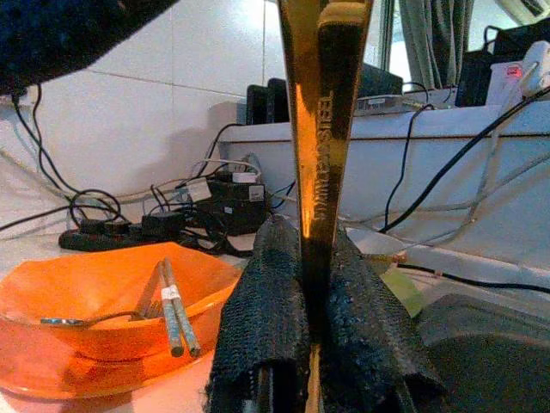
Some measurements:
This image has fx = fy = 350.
**Question:** Which is nearer in depth, the gold-coloured utensil handle at (320, 129) or the surface at (23, 353)? Return JSON.
**Answer:** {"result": "gold-coloured utensil handle at (320, 129)"}

**Question:** Find the distance between the gold-coloured utensil handle at (320, 129) and the surface at (541, 262). Report lengths in metres. No need to be exact. Return JSON.
**Answer:** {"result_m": 0.46}

**Question:** Could you check which is nearer to the camera, the surface at (221, 91) or the surface at (57, 243)? Return JSON.
**Answer:** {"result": "surface at (57, 243)"}

**Question:** How far into the scene is the surface at (170, 318), counting from the camera? Report lengths in metres. No need to be exact. Return JSON.
**Answer:** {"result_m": 0.22}

**Question:** What depth does the camera see the surface at (541, 262) at? Report lengths in metres. No need to be exact. Return JSON.
**Answer:** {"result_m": 0.40}

**Question:** How do the surface at (349, 303) and the surface at (474, 56) compare, which is closer to the camera? Return JSON.
**Answer:** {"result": "surface at (349, 303)"}

**Question:** The surface at (57, 243) and the surface at (349, 303): distance? Report lengths in metres. No need to be exact. Return JSON.
**Answer:** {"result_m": 0.71}

